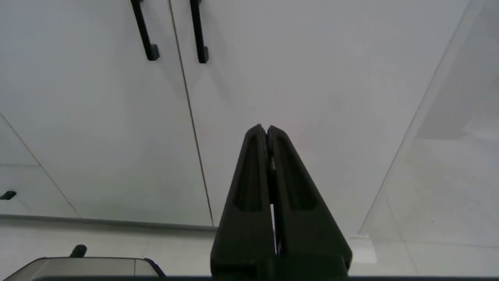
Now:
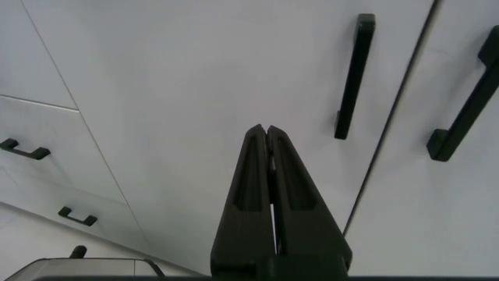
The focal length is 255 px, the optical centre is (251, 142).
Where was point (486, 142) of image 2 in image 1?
[218, 48]
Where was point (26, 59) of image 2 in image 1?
out of view
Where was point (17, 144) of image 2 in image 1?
out of view
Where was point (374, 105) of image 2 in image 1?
[158, 36]
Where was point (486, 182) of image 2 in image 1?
[233, 74]
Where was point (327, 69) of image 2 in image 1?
[125, 17]
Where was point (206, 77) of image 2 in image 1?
[65, 33]
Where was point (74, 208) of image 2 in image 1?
out of view
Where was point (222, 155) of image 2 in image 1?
[95, 91]
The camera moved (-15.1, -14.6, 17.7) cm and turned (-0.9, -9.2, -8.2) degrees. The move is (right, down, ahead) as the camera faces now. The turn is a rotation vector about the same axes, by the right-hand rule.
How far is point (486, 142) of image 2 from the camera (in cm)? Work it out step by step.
Same point in image 1: (218, 48)
Lens distortion: small
With the camera's turn undone = (218, 48) rotated by (0.9, 9.2, 8.2) degrees = (273, 43)
Disparity in x = 273 − 486 = -213 px
Pixels from centre = 273 − 251 = 22 px
Depth = (focal length × move right − pixels from centre × move ahead) / disparity = (255 × (-15.1) − 22 × 17.7) / (-213) = (-3850.5 − 389.4) / (-213) = -4239.9 / (-213) = 19.9 cm
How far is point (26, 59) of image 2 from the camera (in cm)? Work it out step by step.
Same point in image 1: out of view, so can't triangulate
Depth ≈ 32.0 cm
